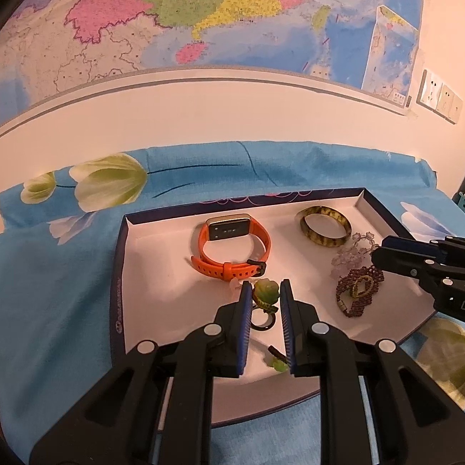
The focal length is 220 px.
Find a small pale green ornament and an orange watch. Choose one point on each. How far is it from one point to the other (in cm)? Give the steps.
Small pale green ornament: pixel (265, 289), depth ≈ 12.0 cm
Orange watch: pixel (228, 226), depth ≈ 20.5 cm
Gap across the image ≈ 5.1 cm
Depth gap = 20.5 - 12.0 = 8.5 cm
Total distance = √(gap across the image² + depth gap²) = √(5.1² + 8.5²) = 9.9 cm
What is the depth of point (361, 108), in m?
0.323
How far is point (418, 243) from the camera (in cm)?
15.0
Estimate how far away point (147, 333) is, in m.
0.135
